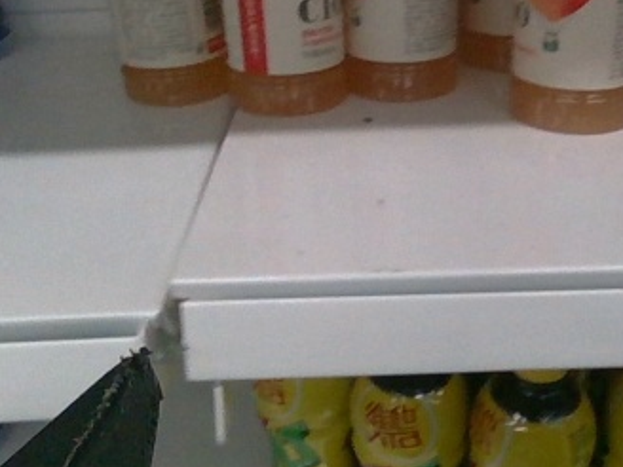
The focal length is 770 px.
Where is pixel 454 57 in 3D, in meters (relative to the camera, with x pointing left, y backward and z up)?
(-0.080, -0.415, 0.098)

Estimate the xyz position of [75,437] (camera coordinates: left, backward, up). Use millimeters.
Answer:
(25, -84, -22)

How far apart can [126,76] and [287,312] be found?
0.780 ft

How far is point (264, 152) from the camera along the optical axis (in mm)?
367

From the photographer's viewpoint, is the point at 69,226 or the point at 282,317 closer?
the point at 282,317

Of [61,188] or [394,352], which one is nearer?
[394,352]

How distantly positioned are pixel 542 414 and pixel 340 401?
0.123 meters

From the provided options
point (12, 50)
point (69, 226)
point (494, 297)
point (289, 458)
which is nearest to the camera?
point (494, 297)

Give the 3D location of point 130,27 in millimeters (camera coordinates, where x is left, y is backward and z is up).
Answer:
(98, -425, 113)

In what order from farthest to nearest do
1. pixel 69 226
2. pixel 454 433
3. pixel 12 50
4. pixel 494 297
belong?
pixel 12 50 → pixel 454 433 → pixel 69 226 → pixel 494 297

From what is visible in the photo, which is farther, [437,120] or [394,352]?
[437,120]

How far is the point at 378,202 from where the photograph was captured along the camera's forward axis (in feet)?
1.036

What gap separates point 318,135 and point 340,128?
0.049ft

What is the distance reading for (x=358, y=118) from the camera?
39.5 cm

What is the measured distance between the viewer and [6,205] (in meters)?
0.357

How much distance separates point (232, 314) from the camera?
272mm

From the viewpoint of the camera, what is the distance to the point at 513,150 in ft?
1.141

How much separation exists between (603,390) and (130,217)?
0.276 meters

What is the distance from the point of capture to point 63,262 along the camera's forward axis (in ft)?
1.016

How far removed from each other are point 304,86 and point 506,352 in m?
0.188

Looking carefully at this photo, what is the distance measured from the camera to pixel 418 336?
10.73 inches

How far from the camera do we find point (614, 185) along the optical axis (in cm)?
31.0

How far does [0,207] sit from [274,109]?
13.9 cm
